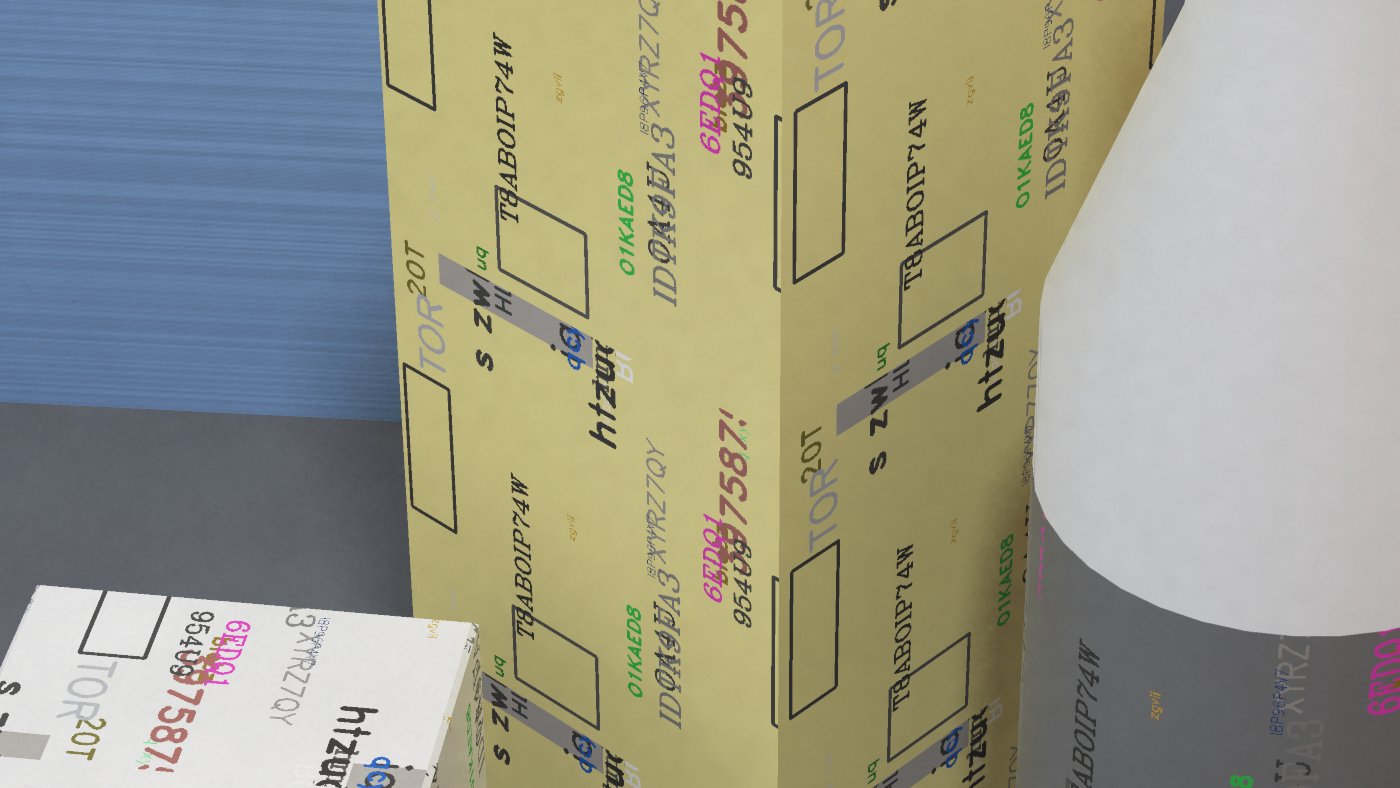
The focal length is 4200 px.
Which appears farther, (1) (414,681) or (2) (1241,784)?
(1) (414,681)

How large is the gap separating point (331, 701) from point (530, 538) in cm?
3.9

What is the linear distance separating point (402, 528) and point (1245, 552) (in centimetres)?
23.8

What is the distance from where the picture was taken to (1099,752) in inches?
19.44

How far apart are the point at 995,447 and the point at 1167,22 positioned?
0.280m

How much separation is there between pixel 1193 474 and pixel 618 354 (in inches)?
3.44

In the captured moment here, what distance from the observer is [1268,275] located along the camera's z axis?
453 mm

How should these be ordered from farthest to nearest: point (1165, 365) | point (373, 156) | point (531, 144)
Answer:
point (373, 156) → point (531, 144) → point (1165, 365)

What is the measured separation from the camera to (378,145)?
2.197 ft

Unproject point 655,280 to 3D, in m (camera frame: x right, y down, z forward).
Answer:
(-0.005, -0.014, 0.508)

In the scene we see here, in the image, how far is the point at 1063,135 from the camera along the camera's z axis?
0.524 meters

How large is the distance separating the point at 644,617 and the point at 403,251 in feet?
0.186

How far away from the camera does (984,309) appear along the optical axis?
20.73 inches

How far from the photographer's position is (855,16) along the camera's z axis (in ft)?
1.577

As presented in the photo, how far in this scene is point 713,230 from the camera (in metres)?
0.496

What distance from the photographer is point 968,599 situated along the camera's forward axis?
55.3 centimetres

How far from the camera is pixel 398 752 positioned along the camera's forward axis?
519 millimetres

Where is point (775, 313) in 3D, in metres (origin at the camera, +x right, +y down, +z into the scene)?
(0.009, -0.009, 0.494)

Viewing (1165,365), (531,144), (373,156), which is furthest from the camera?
(373,156)

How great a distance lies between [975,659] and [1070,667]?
0.068 m

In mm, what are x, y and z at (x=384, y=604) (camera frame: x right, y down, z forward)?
(-50, 33, 661)
